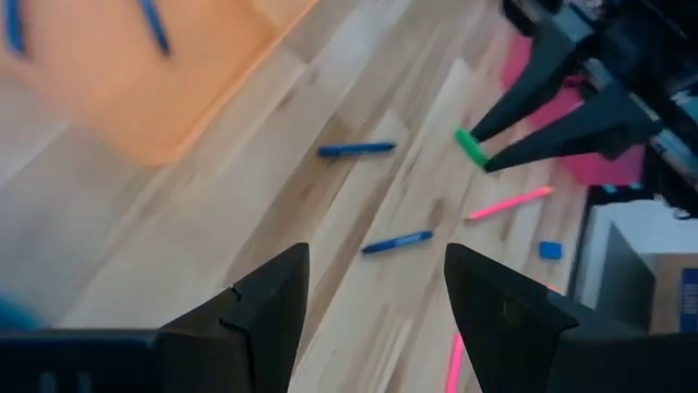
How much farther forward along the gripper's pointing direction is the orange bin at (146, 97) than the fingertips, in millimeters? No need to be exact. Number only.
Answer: 161
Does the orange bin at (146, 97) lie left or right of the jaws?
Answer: left
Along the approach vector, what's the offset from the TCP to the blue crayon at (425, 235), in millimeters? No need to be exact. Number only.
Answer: 231
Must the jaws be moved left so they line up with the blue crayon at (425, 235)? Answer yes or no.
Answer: no
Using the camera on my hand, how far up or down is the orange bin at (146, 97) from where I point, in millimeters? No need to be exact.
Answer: up: 39
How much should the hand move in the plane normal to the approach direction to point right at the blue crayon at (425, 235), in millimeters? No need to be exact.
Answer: right: 65 / down: 102
